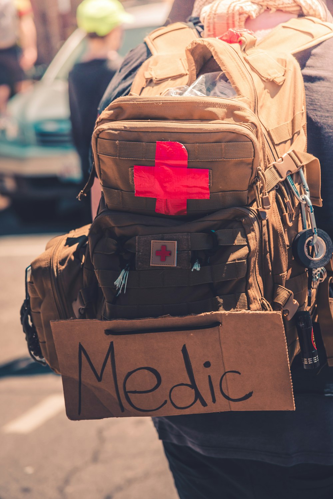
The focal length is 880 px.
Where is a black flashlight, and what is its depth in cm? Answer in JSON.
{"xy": [307, 340], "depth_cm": 138.7}
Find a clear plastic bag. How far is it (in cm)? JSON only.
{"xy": [206, 87], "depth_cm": 142.1}
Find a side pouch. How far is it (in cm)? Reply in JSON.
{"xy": [53, 292], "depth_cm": 150.4}
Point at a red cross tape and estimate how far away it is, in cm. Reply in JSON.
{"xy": [171, 180], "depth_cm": 130.8}
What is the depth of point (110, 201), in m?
1.336
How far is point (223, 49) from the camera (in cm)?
137.4
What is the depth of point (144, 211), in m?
1.327
